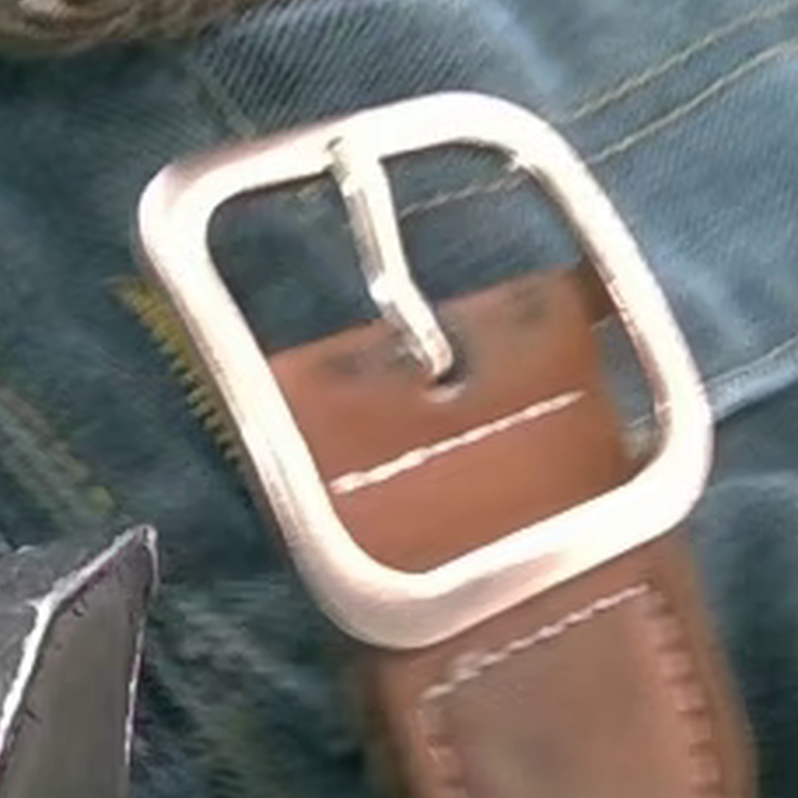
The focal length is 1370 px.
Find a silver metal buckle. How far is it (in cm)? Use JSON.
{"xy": [390, 607], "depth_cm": 11.0}
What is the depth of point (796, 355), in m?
0.155
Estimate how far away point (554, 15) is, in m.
0.173
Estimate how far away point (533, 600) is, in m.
0.116
